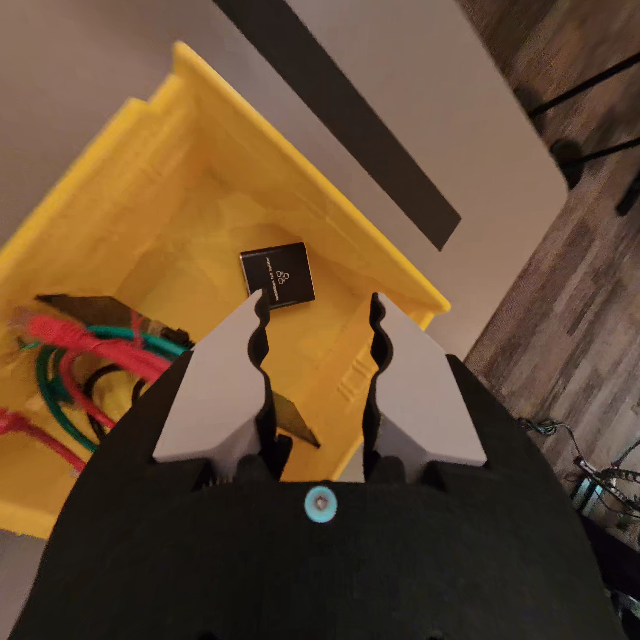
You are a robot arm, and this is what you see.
### Estimate how far the yellow bin near (166, 207) lies from the black strip near (346, 114) in the physical scene.
1) 0.186 m
2) 0.392 m
3) 0.088 m
1

### Please report the distance between the lens and the surface at (509, 112).
1) 0.151 m
2) 0.074 m
3) 0.310 m
4) 0.637 m
3

### Am I right that the black strip near (346, 114) is closer to the camera than the surface at (228, 79), or not?
1) Yes
2) No
2

### Find the distance between the switch near (277, 275) and the camera.
1) 0.134 m
2) 0.078 m
3) 0.045 m
4) 0.232 m
4

### The surface at (635, 629) vs the surface at (322, 87): is the first one nearer the camera?
1) Yes
2) No
2

### Find the distance between the yellow bin near (166, 207) and the camera.
1) 0.336 m
2) 0.201 m
3) 0.120 m
2

### How much distance separates the camera from the surface at (166, 202)?
1) 0.197 m
2) 0.277 m
3) 0.140 m
4) 0.390 m
1

